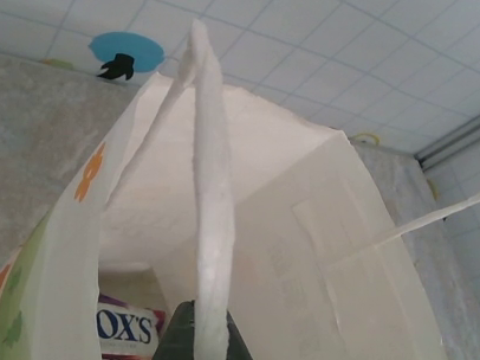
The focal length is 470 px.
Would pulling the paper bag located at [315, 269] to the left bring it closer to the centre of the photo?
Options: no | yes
yes
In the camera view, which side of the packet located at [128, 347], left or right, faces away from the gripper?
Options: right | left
left
